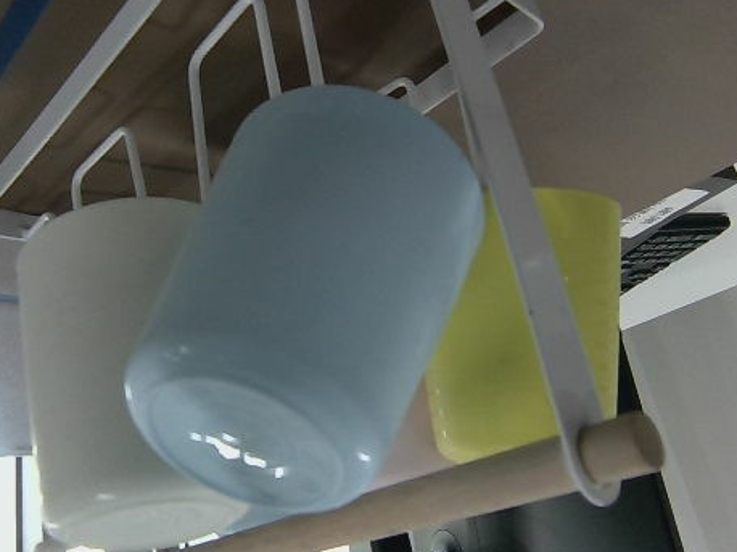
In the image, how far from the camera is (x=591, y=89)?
351 mm

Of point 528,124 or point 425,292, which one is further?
point 528,124

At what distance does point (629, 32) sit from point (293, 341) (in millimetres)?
239

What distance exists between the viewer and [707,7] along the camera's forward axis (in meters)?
0.31

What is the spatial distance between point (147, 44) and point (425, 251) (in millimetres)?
148

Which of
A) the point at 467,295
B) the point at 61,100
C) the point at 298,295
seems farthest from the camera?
the point at 61,100

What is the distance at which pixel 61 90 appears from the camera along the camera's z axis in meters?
0.27

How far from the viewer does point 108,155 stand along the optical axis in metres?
0.32

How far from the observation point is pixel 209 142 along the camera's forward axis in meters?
0.32

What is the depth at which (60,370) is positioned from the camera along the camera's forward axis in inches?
7.61

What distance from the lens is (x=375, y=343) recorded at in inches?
6.21

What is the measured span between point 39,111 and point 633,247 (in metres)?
0.69

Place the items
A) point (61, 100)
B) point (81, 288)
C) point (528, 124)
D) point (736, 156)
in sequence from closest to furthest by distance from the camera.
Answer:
point (81, 288), point (61, 100), point (528, 124), point (736, 156)

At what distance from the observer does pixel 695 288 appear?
43.27 inches

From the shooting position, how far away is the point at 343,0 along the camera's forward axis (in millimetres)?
258

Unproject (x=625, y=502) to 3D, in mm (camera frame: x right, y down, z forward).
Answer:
(196, 174, 594)

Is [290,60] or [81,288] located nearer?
[81,288]

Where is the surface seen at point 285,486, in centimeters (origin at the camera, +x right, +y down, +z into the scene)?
(-1.8, 4.6, 16.4)

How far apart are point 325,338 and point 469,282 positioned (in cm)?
9.6

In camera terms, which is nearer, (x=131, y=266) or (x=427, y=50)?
(x=131, y=266)

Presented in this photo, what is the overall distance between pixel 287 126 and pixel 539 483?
0.10 m

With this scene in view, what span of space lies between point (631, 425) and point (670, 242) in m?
0.73

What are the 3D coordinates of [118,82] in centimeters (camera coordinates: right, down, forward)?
(-9.5, -7.3, 27.4)
